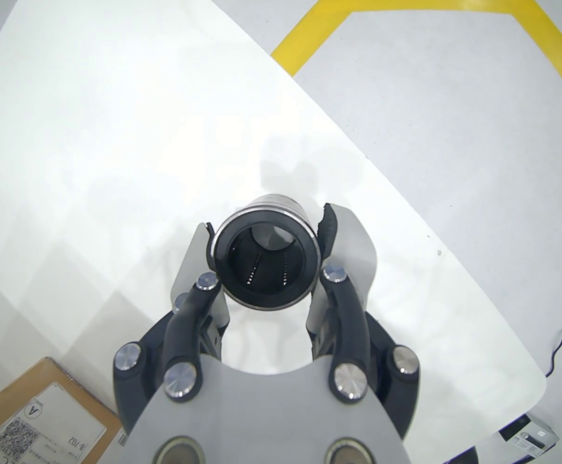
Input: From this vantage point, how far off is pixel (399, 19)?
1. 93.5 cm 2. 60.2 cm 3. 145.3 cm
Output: 2. 60.2 cm
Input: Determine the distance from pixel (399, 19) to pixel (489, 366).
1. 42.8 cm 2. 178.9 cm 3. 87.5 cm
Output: 3. 87.5 cm
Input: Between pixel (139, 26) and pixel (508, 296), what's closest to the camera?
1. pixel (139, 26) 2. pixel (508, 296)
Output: 1. pixel (139, 26)
